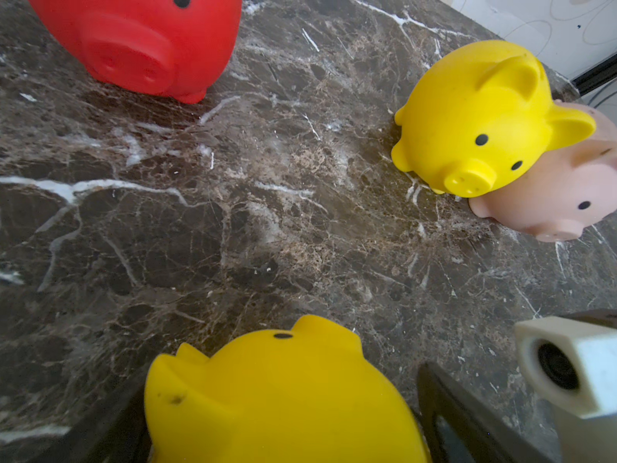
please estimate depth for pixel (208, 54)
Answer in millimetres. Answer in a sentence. Pixel (208, 54) lies at roughly 130 millimetres from the camera.
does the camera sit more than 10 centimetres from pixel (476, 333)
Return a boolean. True
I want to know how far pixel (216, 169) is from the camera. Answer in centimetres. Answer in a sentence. The distance from the camera to pixel (216, 169) is 17.5 centimetres.
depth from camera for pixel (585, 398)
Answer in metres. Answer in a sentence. Pixel (585, 398) has a depth from the camera of 0.116 metres.
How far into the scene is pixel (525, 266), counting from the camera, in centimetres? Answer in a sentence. Looking through the camera, pixel (525, 266) is about 31.1 centimetres away.
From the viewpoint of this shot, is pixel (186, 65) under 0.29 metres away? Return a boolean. True
